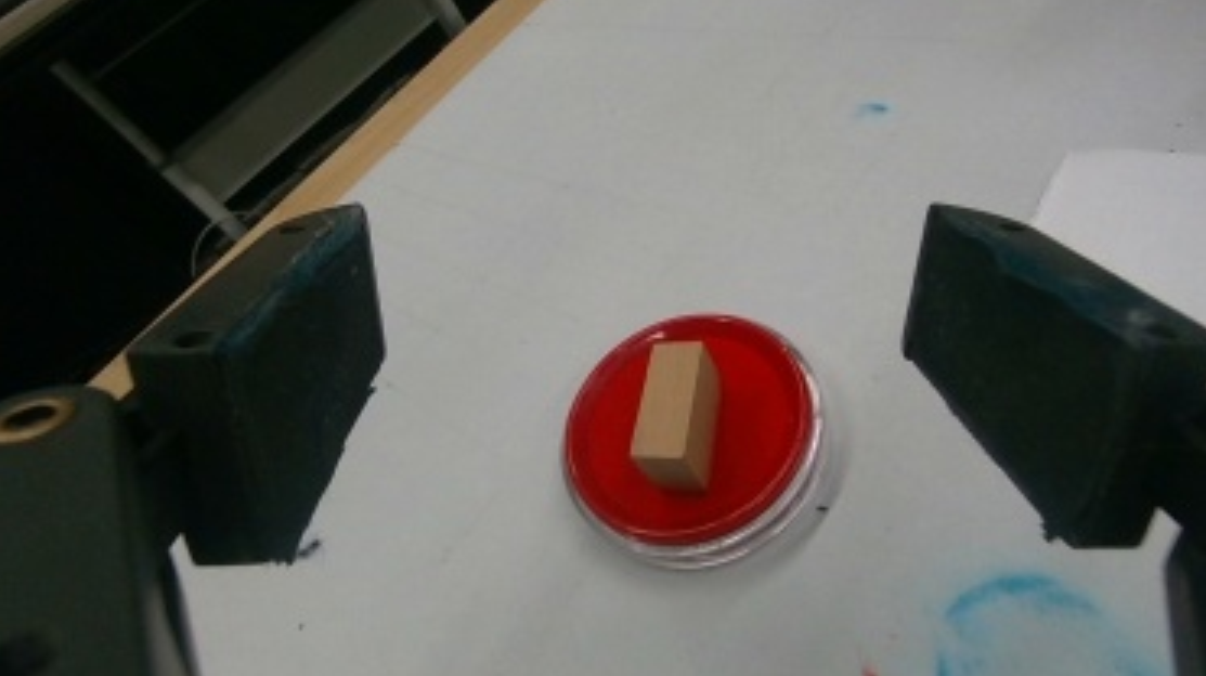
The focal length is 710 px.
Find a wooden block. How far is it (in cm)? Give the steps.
Position in the image: (677, 414)
Edge pixels: (668, 485), (683, 343)
Size in pixels = √((683 - 668)² + (485 - 343)²) = 143 px
Physical size ≈ 3.9 cm
Depth = focal length · physical size / size in pixels = 710 · 3.9 / 143 = 19.4 cm
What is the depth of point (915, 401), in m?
0.201
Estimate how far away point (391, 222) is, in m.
0.374
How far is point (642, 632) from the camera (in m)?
0.190
